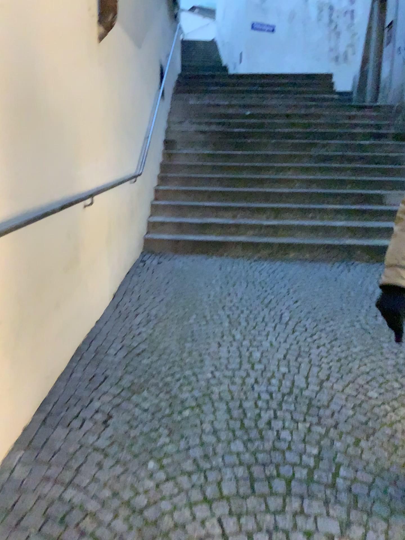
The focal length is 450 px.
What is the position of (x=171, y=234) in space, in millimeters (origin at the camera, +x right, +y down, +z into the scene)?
(-333, -324, 4848)

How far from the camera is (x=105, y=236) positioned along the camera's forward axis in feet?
9.86

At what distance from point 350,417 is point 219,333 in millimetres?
1021

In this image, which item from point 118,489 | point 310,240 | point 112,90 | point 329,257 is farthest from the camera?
point 310,240

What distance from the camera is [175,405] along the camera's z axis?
2.04 metres

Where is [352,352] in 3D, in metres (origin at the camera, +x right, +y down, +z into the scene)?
(0.88, 0.51, 2.61)

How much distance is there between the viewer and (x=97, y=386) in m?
2.15

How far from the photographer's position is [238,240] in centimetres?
480

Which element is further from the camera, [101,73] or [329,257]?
[329,257]

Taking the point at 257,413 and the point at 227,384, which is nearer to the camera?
the point at 257,413

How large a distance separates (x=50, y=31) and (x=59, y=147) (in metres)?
0.49

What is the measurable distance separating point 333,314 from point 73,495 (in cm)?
220

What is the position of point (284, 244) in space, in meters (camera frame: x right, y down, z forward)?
(0.89, -0.21, 4.78)

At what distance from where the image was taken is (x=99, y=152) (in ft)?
8.96

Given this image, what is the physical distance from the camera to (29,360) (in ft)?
5.92

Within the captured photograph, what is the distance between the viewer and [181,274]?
13.0 ft

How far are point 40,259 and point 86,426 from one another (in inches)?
28.3

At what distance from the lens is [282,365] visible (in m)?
2.45

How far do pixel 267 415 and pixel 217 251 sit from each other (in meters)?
2.77

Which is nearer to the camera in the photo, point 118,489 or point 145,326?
point 118,489

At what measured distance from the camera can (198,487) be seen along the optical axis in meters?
1.56

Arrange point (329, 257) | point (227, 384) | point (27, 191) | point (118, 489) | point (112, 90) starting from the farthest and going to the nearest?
point (329, 257)
point (112, 90)
point (227, 384)
point (27, 191)
point (118, 489)

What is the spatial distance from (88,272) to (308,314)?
1.54 m
